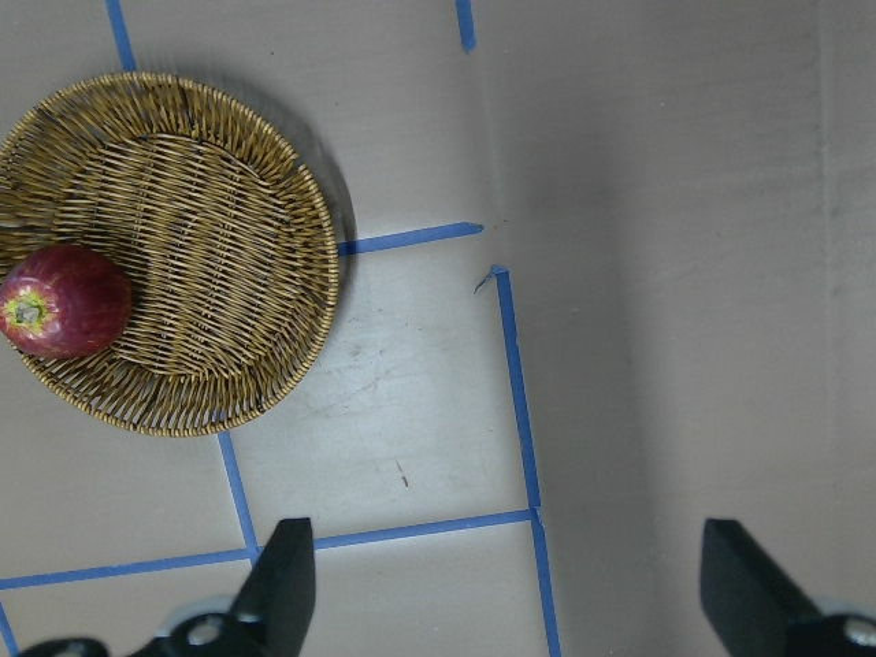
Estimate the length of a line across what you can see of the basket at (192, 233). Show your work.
Actual size ≈ 25.6 cm
Edges: (170, 75), (170, 435)
Size in pixels = 435 - 75 = 360 px
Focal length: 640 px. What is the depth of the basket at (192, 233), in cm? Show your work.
Distance = focal length · actual size / size in pixels = 640 · 25.6 / 360 = 45.5 cm
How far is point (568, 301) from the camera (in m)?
0.49
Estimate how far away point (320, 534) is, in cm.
54.0
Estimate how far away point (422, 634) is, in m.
0.56
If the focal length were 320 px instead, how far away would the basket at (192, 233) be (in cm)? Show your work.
Distance = focal length · actual size / size in pixels = 320 · 25.6 / 360 = 22.8 cm
